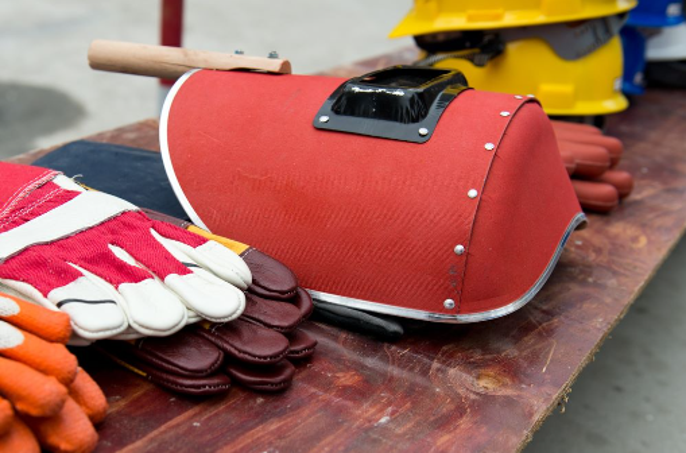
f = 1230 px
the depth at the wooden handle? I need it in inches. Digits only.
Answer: 43.5
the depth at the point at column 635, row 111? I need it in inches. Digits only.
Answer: 60.9
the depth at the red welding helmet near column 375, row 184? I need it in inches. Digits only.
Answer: 37.8
